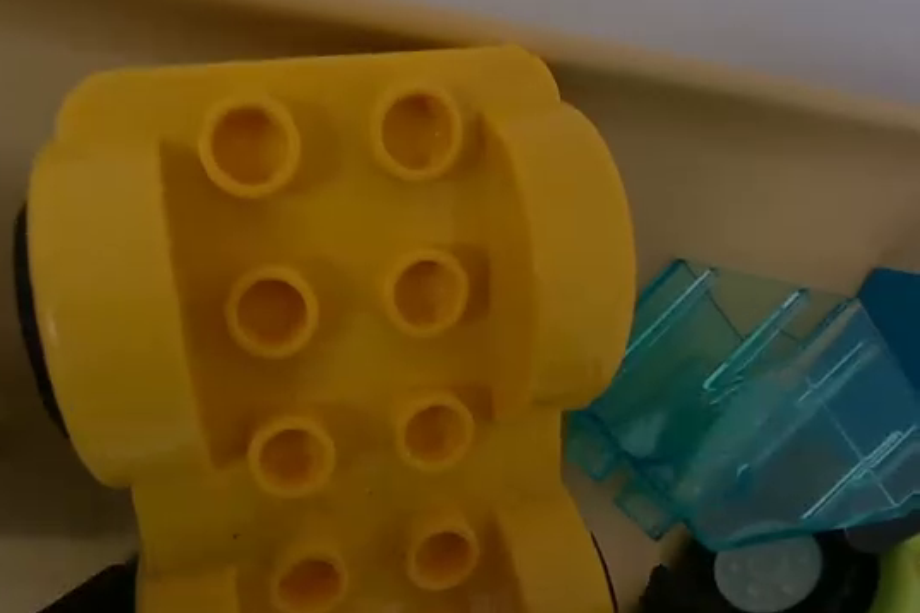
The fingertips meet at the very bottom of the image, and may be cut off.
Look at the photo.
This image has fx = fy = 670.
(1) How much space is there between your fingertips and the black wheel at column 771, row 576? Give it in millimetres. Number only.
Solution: 58
